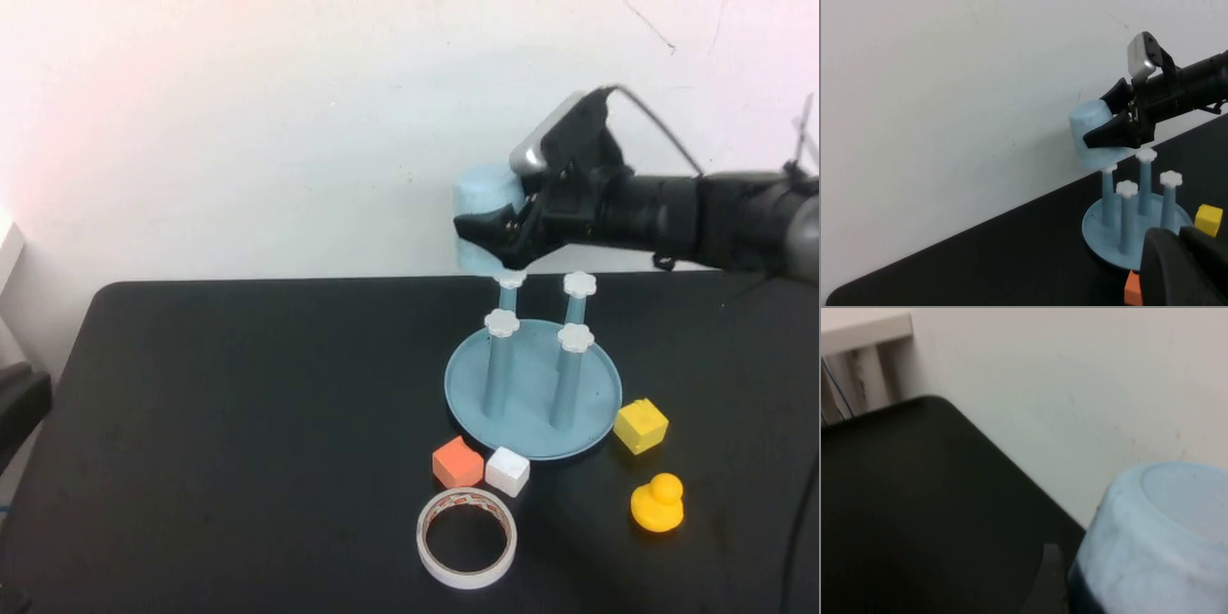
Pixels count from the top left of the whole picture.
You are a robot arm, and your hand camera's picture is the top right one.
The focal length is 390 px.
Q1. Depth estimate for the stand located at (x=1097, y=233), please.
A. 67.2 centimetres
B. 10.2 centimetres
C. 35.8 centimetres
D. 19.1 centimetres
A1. A

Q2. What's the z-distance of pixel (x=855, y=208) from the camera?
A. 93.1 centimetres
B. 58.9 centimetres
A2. B

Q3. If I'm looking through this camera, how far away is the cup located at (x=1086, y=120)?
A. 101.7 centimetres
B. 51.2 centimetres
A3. B

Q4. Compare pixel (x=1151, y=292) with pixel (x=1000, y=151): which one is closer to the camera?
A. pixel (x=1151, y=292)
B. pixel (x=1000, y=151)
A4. A

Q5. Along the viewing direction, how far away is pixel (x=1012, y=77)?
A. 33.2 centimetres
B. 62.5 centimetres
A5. B

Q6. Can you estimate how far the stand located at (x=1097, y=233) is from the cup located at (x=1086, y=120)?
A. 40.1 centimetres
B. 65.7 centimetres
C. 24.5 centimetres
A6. C

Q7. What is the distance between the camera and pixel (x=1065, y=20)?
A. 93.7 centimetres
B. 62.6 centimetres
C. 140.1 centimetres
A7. B

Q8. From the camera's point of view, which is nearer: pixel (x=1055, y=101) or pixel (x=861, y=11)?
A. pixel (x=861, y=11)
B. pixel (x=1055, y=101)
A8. A

